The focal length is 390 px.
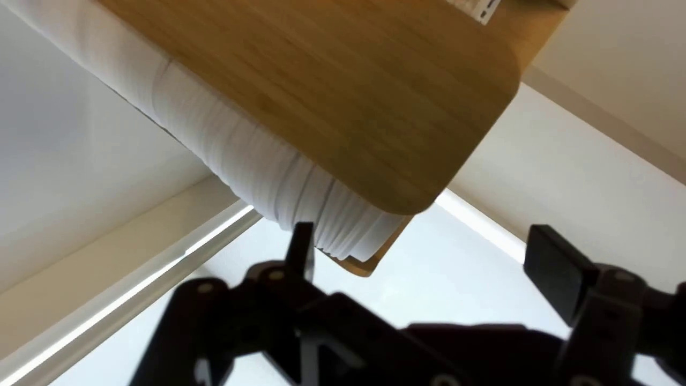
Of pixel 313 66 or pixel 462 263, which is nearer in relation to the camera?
pixel 313 66

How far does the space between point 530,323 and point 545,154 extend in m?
0.527

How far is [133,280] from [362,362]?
865 millimetres

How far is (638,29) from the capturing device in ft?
3.873

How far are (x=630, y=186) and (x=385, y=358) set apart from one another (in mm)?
1420

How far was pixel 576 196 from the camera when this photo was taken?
1216 millimetres

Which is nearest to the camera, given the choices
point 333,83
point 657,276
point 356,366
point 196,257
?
point 356,366

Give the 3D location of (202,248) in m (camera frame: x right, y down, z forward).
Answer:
(-0.343, 0.130, 0.943)

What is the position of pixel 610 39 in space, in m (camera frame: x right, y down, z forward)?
(0.831, -0.486, 1.234)

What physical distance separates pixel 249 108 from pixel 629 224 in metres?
1.355

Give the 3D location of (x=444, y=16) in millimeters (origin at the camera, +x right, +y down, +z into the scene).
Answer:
(42, -76, 169)

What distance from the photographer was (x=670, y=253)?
116.7 centimetres

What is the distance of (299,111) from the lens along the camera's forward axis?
187mm

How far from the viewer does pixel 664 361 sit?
0.374ft

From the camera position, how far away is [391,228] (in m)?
0.201

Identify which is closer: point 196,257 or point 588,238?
point 196,257

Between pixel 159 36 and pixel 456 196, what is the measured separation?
1.230m

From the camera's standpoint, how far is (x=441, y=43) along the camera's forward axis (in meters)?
0.169

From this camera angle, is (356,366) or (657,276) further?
(657,276)

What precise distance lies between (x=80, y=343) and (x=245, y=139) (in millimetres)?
745

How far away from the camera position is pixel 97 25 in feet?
0.689

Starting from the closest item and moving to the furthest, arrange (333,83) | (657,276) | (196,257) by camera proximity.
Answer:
1. (333,83)
2. (196,257)
3. (657,276)

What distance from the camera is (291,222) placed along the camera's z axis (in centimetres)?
21.9
